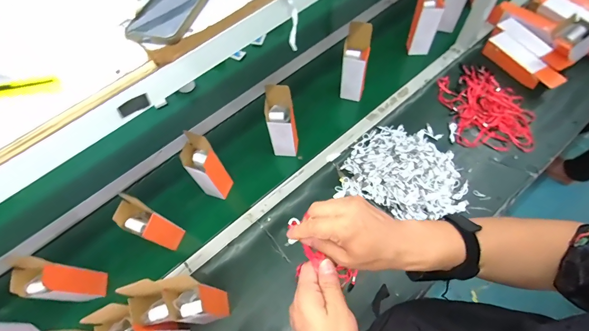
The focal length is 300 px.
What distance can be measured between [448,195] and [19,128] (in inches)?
32.38

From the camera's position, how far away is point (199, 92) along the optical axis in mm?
1105

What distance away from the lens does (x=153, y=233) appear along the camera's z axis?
2.262ft

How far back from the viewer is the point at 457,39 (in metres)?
1.082

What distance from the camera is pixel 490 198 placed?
77.6 centimetres

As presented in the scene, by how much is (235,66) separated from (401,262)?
0.984m

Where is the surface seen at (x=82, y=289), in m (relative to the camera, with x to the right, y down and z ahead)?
(-0.488, 0.286, 0.699)

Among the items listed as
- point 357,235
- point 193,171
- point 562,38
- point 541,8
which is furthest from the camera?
point 541,8

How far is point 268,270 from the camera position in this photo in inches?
30.92

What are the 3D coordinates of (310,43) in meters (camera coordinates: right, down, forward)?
(0.079, -0.621, 1.541)

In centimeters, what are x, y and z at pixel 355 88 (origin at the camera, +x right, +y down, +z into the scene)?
(18.8, -23.7, 93.6)

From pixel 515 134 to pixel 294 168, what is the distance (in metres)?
0.645

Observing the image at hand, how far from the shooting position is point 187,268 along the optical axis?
776 mm

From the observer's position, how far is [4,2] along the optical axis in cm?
36.5

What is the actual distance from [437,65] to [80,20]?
38.52 inches

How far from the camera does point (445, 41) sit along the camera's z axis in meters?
1.111

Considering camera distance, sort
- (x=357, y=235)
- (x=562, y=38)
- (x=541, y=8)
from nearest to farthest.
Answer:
(x=357, y=235)
(x=562, y=38)
(x=541, y=8)

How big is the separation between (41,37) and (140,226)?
421 mm

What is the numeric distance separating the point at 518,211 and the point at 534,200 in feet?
0.357

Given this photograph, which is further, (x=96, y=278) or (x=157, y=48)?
(x=96, y=278)

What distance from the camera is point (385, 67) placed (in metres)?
1.131

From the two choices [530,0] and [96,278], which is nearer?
[96,278]
